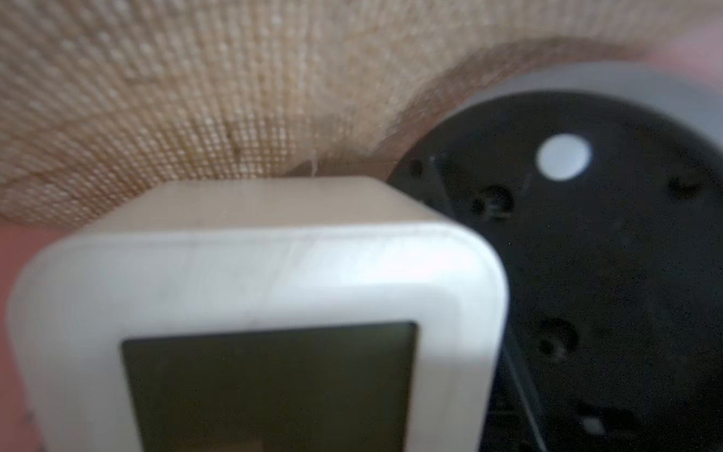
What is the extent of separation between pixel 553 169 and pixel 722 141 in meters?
0.02

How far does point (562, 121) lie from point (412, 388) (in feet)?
0.19

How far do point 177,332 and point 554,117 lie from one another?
8.0cm

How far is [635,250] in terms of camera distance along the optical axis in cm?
7.7

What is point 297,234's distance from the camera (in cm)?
4.9

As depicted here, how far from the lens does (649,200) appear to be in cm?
7.5

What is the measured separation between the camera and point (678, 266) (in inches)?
2.89

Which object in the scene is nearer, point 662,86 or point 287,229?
point 287,229

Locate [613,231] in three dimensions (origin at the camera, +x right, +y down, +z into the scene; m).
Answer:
(0.048, 0.002, 0.078)

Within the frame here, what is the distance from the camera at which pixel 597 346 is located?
80mm

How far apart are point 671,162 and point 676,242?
1.4 cm

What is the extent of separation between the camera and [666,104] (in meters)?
0.07

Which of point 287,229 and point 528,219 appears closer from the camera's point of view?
point 287,229

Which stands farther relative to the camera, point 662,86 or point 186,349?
point 662,86

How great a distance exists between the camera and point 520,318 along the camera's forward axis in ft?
0.29

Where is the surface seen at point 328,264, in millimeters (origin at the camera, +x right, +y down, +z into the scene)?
(-5, 5, 50)

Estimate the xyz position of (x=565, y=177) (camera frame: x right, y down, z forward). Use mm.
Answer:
(41, -9, 81)

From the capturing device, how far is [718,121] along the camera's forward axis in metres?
0.07

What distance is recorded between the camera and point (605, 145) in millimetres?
78
